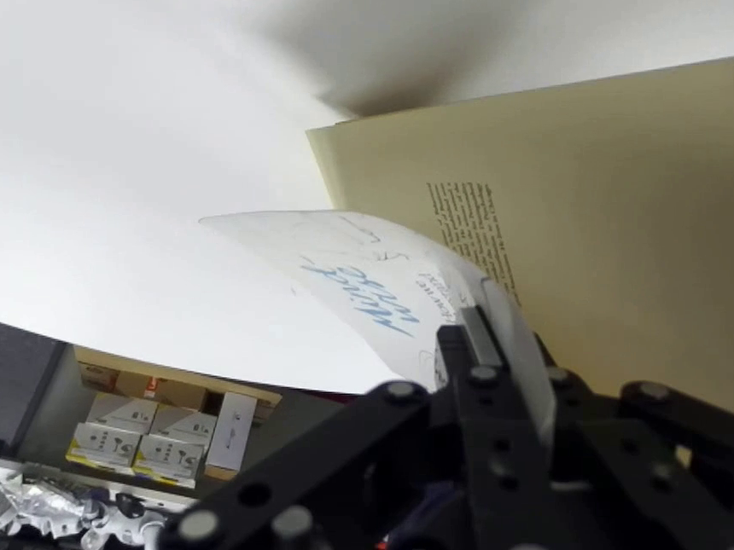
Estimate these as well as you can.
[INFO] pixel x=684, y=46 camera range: 10.0 inches.
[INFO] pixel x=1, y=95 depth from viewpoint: 13.3 inches.
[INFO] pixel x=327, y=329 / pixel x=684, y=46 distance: 14.7 inches.
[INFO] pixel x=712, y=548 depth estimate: 2.9 inches.
